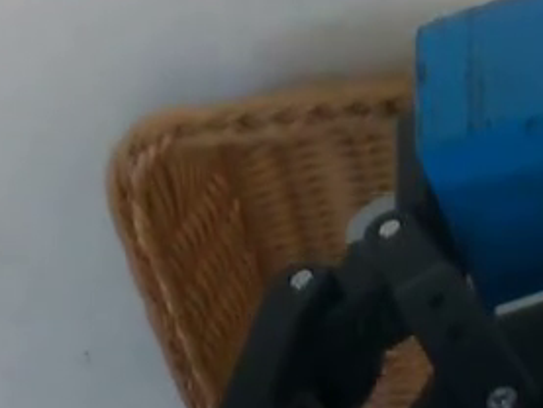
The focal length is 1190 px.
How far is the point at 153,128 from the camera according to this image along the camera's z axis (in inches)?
15.66

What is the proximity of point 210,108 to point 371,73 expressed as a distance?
7.9cm

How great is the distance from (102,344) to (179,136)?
0.17m

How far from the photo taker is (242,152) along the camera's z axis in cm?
45.6

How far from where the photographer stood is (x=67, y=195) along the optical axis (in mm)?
496

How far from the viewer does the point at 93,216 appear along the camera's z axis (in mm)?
500

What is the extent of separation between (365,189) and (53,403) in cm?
20.0

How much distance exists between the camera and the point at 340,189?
46.2cm

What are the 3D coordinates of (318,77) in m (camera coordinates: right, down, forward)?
(0.018, -0.047, 0.450)

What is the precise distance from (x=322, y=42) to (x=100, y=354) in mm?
190

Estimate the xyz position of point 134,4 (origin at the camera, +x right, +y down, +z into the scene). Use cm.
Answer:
(-4.8, -7.1, 44.2)

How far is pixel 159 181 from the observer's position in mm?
420

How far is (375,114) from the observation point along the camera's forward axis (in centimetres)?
38.4

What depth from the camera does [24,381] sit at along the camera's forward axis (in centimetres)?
56.1

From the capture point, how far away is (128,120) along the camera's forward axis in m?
0.47

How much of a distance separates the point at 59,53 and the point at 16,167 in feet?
0.19

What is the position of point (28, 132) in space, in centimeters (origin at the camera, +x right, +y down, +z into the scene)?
(-9.3, -2.7, 48.0)

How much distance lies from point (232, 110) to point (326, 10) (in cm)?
6.7
